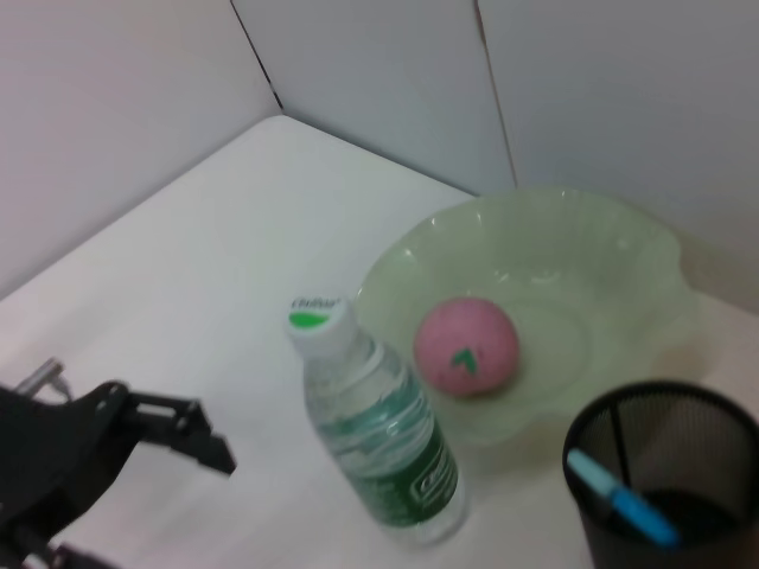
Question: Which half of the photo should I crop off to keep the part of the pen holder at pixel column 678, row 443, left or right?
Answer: Left

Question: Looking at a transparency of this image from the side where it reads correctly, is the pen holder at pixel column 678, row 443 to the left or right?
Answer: Right

